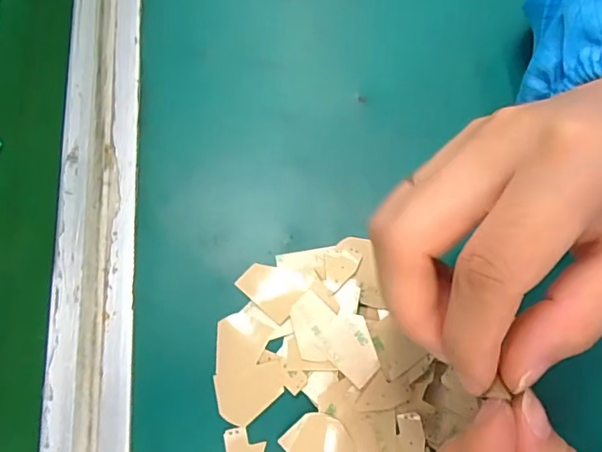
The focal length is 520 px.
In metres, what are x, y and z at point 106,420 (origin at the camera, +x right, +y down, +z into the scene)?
(-0.084, 0.084, 0.221)

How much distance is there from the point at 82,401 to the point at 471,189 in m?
0.184

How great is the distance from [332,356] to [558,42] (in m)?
0.160

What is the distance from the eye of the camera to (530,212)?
0.432ft

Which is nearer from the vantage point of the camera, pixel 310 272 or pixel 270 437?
pixel 270 437

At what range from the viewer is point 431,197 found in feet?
0.479

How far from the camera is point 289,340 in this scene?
233 millimetres

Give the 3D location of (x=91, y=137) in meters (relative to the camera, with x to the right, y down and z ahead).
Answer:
(-0.107, -0.045, 0.268)

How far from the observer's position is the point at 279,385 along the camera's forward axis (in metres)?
0.227

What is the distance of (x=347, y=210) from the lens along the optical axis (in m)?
0.257

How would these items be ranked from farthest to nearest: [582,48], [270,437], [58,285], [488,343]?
[58,285] → [270,437] → [582,48] → [488,343]

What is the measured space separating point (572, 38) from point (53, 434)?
0.265 m

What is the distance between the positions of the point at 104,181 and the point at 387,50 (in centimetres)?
17.3

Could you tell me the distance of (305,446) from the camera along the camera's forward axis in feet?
0.712

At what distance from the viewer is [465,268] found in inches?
5.44

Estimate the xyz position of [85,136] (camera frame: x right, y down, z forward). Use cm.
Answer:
(-11.1, -4.6, 26.8)

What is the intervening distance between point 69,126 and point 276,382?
16.9 centimetres

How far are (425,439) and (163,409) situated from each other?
0.116 m

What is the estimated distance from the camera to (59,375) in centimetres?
22.8

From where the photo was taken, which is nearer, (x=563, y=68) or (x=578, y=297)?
(x=578, y=297)

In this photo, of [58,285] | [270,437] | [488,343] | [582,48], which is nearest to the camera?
[488,343]

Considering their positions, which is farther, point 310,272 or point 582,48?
point 310,272

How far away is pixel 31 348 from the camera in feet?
0.916
